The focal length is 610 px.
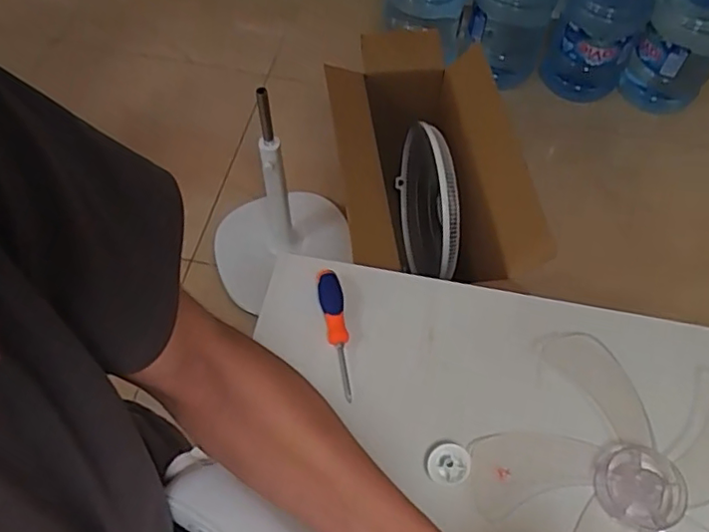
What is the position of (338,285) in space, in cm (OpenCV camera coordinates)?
(-2.2, 2.6, 82.0)

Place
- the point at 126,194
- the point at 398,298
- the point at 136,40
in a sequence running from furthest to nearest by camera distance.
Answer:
the point at 136,40 → the point at 398,298 → the point at 126,194

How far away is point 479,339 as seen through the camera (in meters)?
0.820

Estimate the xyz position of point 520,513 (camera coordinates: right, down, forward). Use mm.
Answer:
(188, 280, 690)

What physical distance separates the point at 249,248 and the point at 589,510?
45.07 inches

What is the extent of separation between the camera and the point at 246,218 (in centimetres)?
163.6

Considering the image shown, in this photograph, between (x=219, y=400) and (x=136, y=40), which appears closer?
(x=219, y=400)

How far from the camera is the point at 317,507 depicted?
0.412 metres

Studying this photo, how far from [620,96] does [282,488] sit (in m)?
2.097

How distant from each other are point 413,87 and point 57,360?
1284 millimetres

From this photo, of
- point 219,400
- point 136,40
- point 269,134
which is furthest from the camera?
point 136,40

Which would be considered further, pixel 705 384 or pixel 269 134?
pixel 269 134

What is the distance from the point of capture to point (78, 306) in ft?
1.012

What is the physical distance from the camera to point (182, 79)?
203.3 centimetres

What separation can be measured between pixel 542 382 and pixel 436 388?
5.43 inches

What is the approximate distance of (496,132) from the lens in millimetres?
1366

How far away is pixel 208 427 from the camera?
1.396 feet

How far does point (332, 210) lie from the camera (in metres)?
1.763

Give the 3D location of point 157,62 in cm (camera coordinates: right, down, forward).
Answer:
(-65.6, -67.9, 203.1)

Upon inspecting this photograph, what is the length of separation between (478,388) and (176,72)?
1.660m

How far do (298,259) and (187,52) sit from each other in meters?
1.447

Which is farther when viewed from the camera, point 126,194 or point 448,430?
point 448,430

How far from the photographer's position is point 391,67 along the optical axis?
147.1 centimetres
